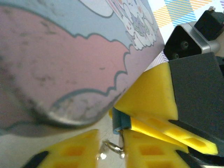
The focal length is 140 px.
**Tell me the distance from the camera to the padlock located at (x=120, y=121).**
89 millimetres

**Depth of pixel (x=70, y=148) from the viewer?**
71 millimetres

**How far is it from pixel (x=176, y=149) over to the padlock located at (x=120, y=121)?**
35 millimetres

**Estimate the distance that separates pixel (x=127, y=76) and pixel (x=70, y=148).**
47 millimetres

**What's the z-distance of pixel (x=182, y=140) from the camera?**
77 millimetres

